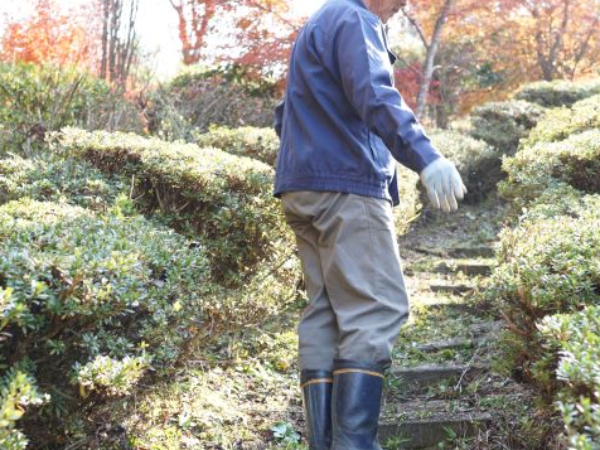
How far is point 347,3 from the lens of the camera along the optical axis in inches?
114

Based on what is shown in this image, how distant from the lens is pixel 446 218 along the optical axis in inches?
349

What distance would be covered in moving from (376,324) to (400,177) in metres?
4.23

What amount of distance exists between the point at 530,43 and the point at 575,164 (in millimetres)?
11730

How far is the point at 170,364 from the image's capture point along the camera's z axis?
3.01 metres

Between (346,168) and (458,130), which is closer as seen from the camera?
(346,168)

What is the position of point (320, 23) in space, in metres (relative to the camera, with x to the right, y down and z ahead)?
(0.08, -0.81, 2.94)

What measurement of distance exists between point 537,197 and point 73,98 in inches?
169

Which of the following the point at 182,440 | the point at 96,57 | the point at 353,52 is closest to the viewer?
the point at 353,52

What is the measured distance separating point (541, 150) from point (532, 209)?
1341 mm

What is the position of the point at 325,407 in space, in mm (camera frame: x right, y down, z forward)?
(99, 698, 2802)

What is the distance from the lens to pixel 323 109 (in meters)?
2.90

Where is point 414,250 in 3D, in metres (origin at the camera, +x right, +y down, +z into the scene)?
(1.17, 0.26, 7.46)

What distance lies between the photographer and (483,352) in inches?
170

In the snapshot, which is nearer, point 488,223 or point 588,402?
point 588,402

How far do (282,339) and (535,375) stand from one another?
2.49m

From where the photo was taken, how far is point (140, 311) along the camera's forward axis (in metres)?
2.68

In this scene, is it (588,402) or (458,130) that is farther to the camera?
(458,130)

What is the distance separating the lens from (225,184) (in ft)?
14.0

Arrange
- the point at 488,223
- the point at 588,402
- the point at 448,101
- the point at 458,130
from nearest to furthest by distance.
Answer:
the point at 588,402 < the point at 488,223 < the point at 458,130 < the point at 448,101

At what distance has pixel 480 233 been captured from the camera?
26.6 feet

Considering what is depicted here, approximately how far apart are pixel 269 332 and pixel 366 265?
2.19 m

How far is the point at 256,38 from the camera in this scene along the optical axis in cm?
1035
